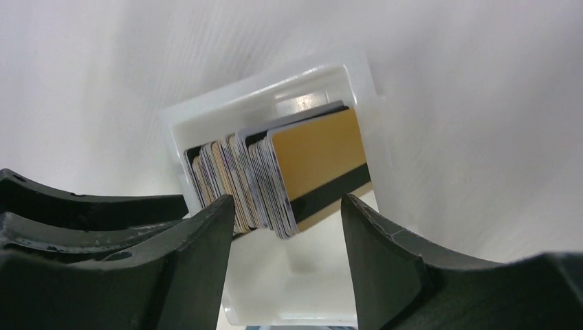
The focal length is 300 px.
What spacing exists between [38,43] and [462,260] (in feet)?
1.318

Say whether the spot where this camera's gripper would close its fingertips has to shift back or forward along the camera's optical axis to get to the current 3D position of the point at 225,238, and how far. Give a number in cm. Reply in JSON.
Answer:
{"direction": "back", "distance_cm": 2.0}

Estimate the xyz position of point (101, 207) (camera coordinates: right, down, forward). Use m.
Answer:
(-0.128, 0.028, 0.200)

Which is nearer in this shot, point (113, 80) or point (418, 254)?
point (418, 254)

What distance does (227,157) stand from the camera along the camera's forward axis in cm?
15.6

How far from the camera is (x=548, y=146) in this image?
0.170 metres

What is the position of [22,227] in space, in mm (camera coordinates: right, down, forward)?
(-121, 28, 133)

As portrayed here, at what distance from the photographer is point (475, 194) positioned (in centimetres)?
19.0

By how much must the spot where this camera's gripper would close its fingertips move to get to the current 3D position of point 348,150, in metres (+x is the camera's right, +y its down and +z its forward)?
(0.035, -0.026, 0.019)

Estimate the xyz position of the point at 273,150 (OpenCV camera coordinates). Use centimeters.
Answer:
(-0.8, -0.8, 14.4)

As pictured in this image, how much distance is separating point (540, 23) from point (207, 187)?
7.87 inches

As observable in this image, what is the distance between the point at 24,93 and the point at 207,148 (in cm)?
30.9

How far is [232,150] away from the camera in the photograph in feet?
0.506

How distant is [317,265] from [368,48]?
16.9 cm

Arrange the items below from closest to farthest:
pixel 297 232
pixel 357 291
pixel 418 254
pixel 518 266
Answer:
1. pixel 518 266
2. pixel 418 254
3. pixel 357 291
4. pixel 297 232

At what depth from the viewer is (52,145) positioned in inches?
13.10

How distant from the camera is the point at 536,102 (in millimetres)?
167

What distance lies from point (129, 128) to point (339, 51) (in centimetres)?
21.0

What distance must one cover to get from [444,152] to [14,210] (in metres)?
0.261

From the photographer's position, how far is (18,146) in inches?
14.05

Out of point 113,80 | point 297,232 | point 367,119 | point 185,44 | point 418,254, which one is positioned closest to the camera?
point 418,254

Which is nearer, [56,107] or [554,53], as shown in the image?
[554,53]

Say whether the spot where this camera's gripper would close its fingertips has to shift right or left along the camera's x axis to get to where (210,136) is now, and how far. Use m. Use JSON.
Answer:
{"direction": "left", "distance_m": 0.044}

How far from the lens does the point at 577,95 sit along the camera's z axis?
16.0cm

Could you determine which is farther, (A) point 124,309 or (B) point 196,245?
(B) point 196,245

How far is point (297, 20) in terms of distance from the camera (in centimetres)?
20.2

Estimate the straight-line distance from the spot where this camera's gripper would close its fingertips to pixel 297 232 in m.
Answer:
0.019
